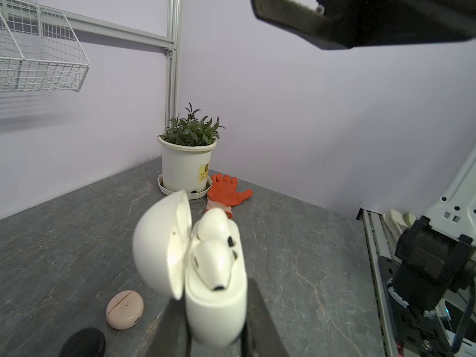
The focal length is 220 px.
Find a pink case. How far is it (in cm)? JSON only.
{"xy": [125, 309], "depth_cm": 30.9}
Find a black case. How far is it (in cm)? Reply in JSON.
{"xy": [81, 347], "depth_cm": 26.5}
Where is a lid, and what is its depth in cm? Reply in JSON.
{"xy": [157, 242], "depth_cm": 7.2}
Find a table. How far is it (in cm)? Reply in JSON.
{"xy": [27, 263], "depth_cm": 38.0}
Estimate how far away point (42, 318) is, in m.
0.307
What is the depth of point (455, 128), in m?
0.548
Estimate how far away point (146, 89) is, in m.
0.785
